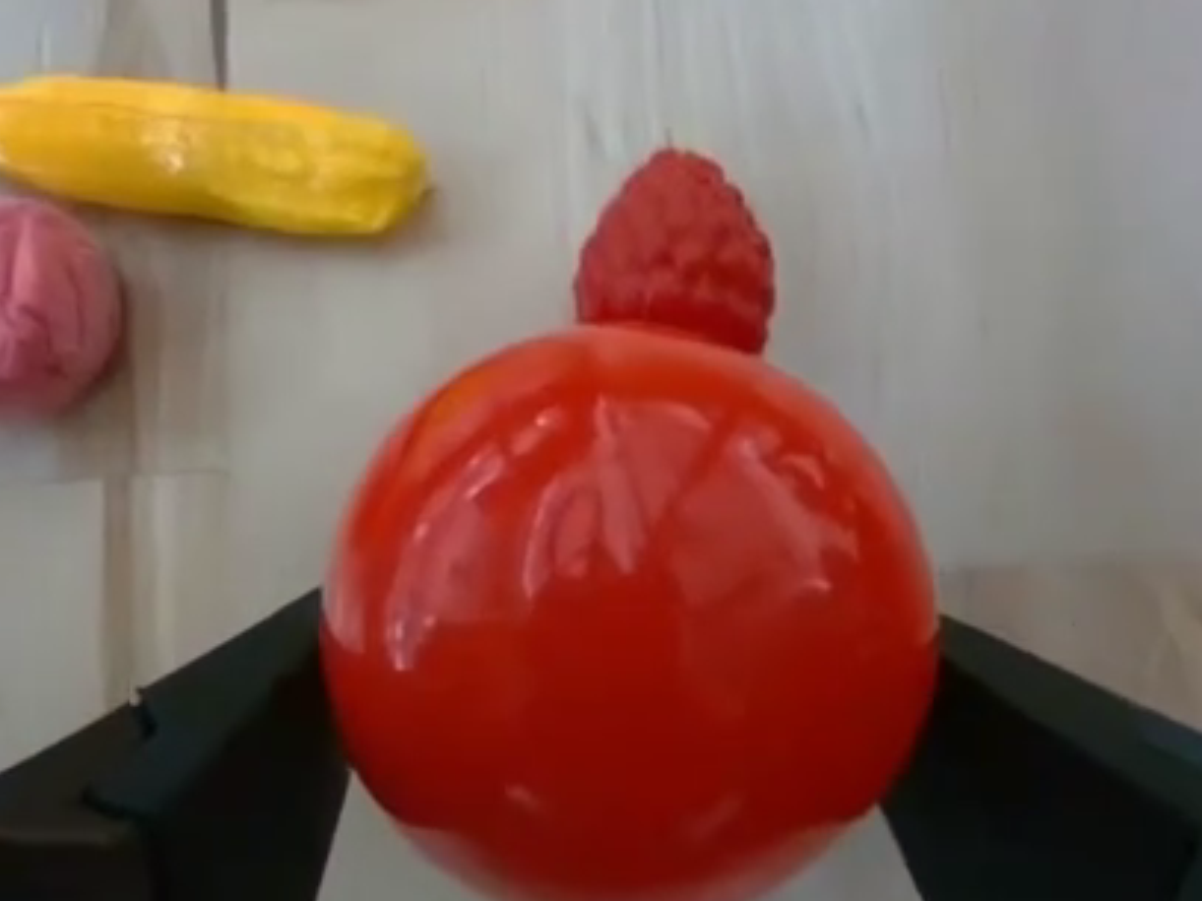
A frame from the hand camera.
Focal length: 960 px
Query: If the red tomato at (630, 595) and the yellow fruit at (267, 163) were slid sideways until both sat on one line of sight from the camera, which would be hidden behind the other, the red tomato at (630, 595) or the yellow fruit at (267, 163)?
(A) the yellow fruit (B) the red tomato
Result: (A) the yellow fruit
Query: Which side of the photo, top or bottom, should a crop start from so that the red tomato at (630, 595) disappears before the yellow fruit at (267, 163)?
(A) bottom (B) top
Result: (A) bottom
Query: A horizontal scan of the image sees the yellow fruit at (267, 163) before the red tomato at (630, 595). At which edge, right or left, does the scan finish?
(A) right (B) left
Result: (A) right
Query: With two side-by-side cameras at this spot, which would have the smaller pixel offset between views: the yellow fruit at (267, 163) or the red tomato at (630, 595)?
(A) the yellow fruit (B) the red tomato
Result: (A) the yellow fruit
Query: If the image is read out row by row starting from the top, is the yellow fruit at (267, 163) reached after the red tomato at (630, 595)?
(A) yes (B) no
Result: (B) no
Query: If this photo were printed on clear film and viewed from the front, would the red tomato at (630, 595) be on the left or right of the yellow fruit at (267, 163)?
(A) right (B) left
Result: (A) right
